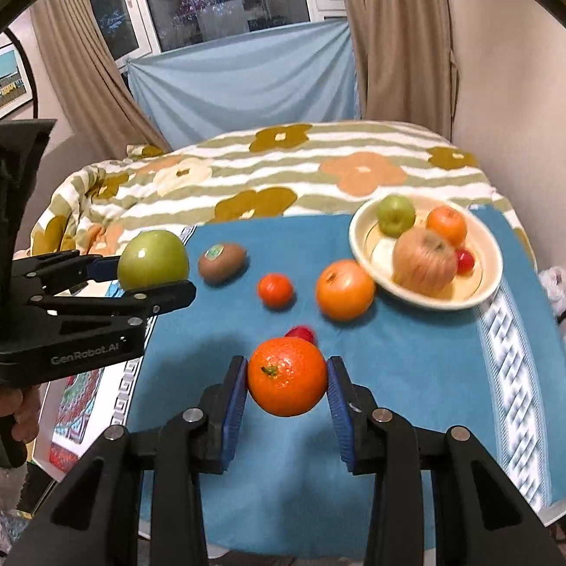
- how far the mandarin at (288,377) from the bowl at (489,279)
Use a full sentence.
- The real-world distance between the mandarin at (288,377) and the bowl at (489,279) is approximately 11.2 in.
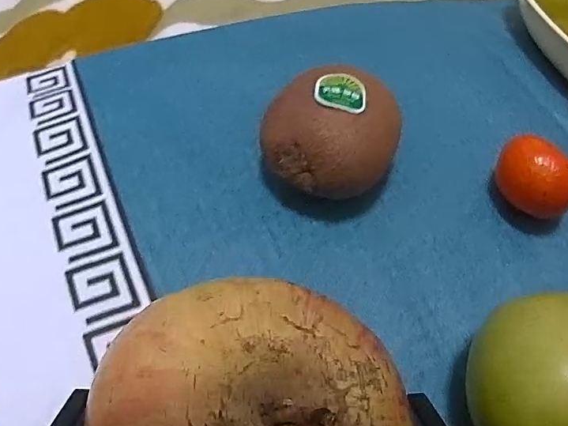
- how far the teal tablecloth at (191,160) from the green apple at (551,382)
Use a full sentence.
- The real-world distance between the teal tablecloth at (191,160) and the green apple at (551,382) is approximately 5.9 in.
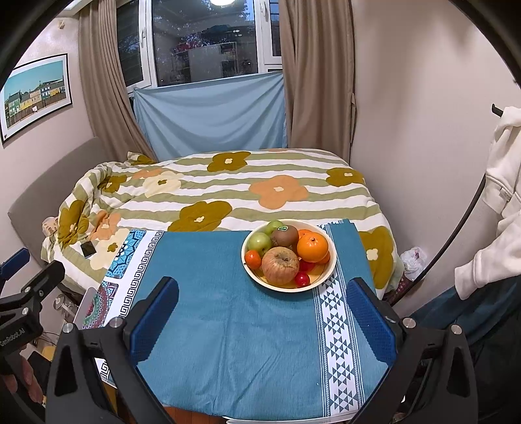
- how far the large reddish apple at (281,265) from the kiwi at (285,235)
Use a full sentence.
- The real-world distance between the large reddish apple at (281,265) and the kiwi at (285,235) is approximately 2.6 in.
